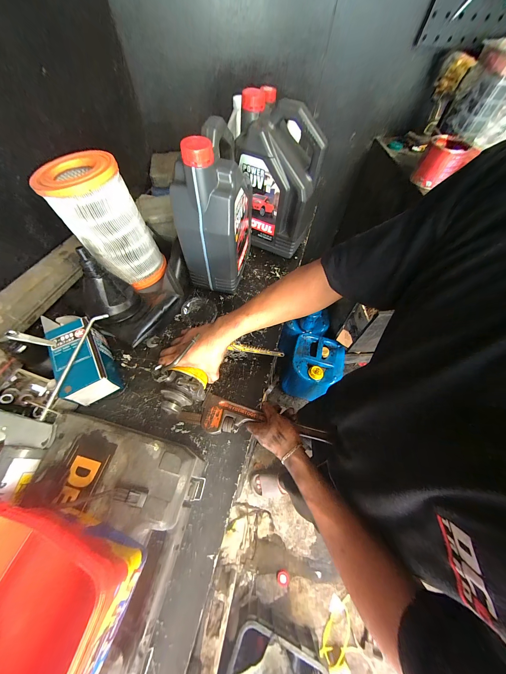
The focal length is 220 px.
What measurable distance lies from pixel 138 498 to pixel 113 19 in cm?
117.8

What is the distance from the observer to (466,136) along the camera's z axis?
0.728m

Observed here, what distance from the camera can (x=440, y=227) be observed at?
0.705 ft

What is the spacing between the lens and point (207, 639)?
0.819 metres

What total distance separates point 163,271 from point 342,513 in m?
0.671

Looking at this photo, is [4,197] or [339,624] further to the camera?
[339,624]

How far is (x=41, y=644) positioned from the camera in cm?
29.0

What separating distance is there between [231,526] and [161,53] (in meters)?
1.832

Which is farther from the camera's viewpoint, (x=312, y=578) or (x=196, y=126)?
(x=312, y=578)

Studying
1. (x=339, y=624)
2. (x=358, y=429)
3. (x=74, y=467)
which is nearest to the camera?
(x=358, y=429)

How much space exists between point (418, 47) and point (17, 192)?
118.7 centimetres

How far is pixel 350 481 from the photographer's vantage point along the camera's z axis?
0.322 m

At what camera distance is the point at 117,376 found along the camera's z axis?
529 mm

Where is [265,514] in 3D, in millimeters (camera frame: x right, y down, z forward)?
(65, 923, 1149)

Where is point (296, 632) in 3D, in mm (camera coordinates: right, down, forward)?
(185, 1257, 939)

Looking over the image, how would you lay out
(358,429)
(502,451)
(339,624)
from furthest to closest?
1. (339,624)
2. (358,429)
3. (502,451)

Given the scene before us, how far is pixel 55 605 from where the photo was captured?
1.074 feet

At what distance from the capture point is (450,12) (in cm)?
62.4

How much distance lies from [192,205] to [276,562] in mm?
1479

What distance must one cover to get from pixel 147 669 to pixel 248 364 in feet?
1.623

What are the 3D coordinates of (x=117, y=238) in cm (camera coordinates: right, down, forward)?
(-30.8, -22.4, 50.3)

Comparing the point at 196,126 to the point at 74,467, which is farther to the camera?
the point at 196,126

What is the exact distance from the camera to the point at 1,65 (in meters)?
0.437
